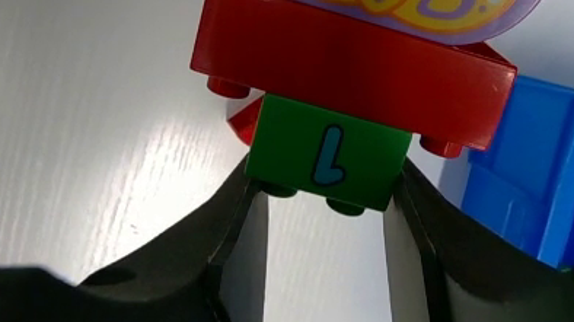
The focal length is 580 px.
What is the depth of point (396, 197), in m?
0.121
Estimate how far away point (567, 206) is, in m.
0.251
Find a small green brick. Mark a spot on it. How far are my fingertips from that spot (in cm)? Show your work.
Where the fingertips would meet: pixel (327, 166), depth ≈ 14.9 cm
Small green brick: pixel (338, 156), depth ≈ 11.8 cm
Ahead = object depth - fingertip depth = 11.8 - 14.9 = -3.1 cm
Right of the fingertips ≈ 0.3 cm
Down from the fingertips ≈ -0.6 cm
Straight-line distance = sqrt(ahead^2 + right^2 + down^2) = sqrt((-3.1)^2 + 0.3^2 + (-0.6)^2) = 3.2 cm
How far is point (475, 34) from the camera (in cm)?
11.3
